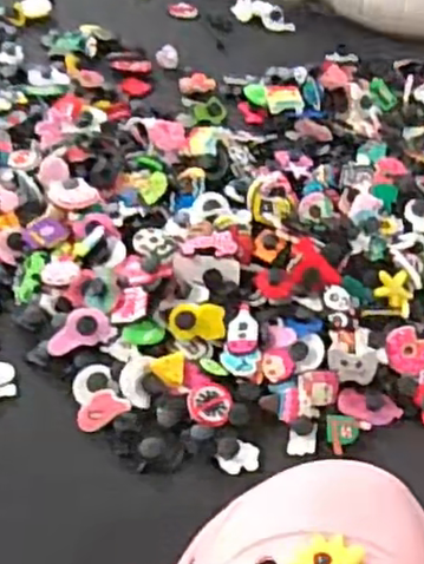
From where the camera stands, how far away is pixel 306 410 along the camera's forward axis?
42.0 centimetres

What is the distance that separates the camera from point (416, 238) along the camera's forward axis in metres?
0.518

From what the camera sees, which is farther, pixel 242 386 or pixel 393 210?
pixel 393 210

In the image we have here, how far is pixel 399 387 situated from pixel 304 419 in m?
0.060

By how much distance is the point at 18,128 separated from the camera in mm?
568

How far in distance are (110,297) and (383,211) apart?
0.200 meters

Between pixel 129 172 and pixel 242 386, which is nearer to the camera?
pixel 242 386

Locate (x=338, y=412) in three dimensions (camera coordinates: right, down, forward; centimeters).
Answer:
(7.0, 7.3, 42.2)

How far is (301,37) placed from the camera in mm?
717

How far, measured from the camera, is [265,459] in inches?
15.89

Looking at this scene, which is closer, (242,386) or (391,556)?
(391,556)

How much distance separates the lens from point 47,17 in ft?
2.347

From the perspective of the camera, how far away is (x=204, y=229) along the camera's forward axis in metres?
0.482

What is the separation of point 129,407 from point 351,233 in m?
0.181

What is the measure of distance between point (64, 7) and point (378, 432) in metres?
0.513

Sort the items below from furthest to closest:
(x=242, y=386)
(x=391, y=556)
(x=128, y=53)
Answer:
(x=128, y=53) → (x=242, y=386) → (x=391, y=556)

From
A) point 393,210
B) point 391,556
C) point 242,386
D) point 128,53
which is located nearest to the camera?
point 391,556

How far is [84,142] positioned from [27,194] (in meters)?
0.059

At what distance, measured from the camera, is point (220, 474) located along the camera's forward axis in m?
0.401

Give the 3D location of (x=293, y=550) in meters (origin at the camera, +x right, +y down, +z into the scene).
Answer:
(0.031, 0.102, 0.288)

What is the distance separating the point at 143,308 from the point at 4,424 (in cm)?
9.6

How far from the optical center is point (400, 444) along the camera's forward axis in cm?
40.9

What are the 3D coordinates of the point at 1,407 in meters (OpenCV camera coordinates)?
(-0.110, 0.067, 0.426)
